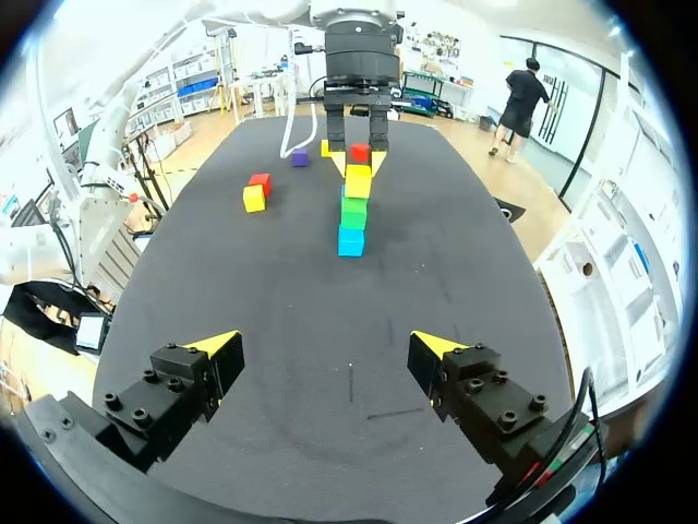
Can you tell if the spot at pixel 484,88 is more than 200 cm away from the camera? (Y/N)
Y
Of the two, the spot at pixel 385,334 and the spot at pixel 309,403, which is closest to the camera?
That's the spot at pixel 309,403.
How far is the spot at pixel 507,343 located from the spot at pixel 309,403?
My estimate is 25 cm.
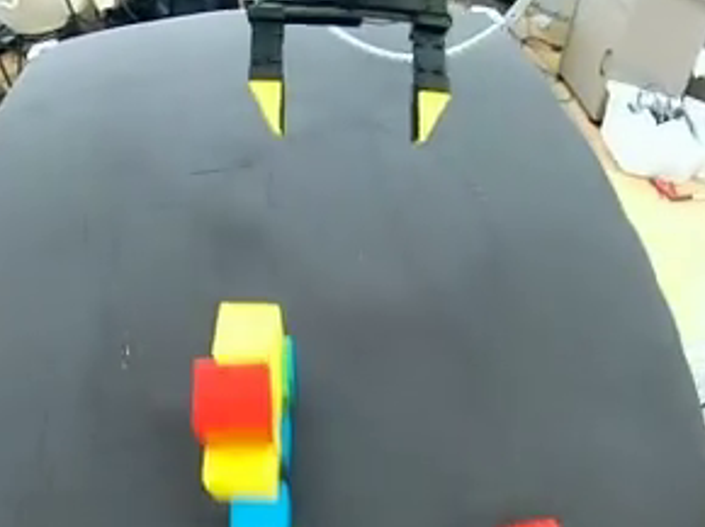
Can you tell if the spot at pixel 453,202 is more than 30 cm away from the camera? (Y/N)
Y
Of the two, the spot at pixel 625,176 and the spot at pixel 266,98, which is closest to the camera?
That's the spot at pixel 266,98.
How far is the spot at pixel 13,137 located from the spot at pixel 625,176?
My estimate is 193 cm.
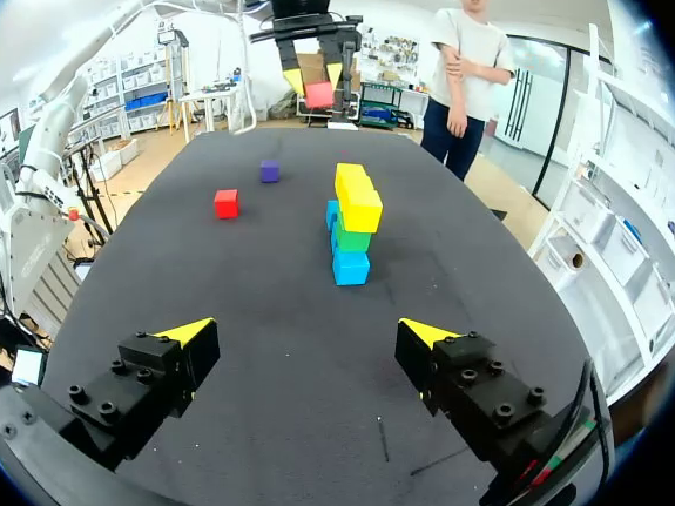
Can you tell if the spot at pixel 204,49 is more than 200 cm away from the camera? (Y/N)
Y
Of the two, the spot at pixel 339,112 and the spot at pixel 386,79, which is closest to the camera?
That's the spot at pixel 339,112.
How far is the spot at pixel 473,277 located from the spot at pixel 204,49?
My estimate is 469 cm.
